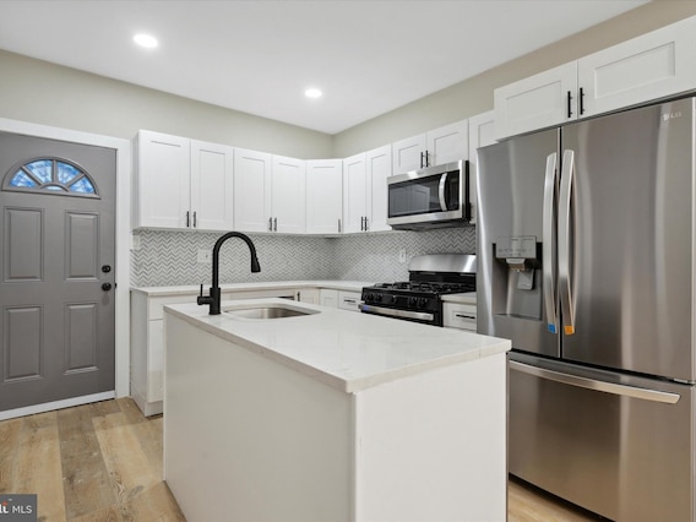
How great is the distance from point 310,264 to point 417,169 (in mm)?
1771

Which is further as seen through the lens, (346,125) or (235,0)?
(346,125)

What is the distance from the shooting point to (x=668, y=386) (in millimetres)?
1621

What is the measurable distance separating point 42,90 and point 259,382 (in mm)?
3169

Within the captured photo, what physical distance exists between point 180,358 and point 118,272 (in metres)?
1.87

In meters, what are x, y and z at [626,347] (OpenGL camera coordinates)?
(1.14, -0.35, -1.71)

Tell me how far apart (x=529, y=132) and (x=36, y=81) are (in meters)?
3.41

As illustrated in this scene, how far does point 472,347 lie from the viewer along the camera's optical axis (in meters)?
1.10

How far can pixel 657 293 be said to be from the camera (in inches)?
64.3

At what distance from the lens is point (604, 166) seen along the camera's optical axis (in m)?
1.76

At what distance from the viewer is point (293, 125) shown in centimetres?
444

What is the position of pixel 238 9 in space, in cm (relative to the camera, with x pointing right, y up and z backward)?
(-64, 147, -241)

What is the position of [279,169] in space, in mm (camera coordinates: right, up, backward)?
(-660, 885, -4002)

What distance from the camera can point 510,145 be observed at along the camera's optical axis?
210 cm

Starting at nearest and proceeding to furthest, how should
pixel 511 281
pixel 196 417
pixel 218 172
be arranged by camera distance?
pixel 196 417, pixel 511 281, pixel 218 172

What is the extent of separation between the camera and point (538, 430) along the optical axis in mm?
2014

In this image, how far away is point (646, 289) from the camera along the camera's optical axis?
1655mm

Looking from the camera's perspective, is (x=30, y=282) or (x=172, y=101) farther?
(x=172, y=101)

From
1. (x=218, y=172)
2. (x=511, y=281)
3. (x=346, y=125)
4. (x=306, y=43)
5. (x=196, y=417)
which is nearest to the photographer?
(x=196, y=417)

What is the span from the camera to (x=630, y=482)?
172 centimetres

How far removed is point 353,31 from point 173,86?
1.69 meters

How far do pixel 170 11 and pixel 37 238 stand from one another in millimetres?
1888

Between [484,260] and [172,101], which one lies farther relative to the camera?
[172,101]
